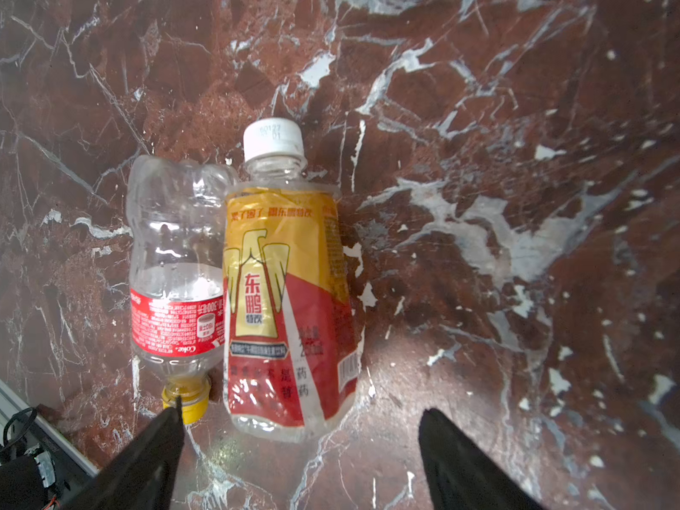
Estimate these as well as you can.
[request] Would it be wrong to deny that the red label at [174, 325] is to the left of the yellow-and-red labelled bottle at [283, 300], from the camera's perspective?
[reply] yes
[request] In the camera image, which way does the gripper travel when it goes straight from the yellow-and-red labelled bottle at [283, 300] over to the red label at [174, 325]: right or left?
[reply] left
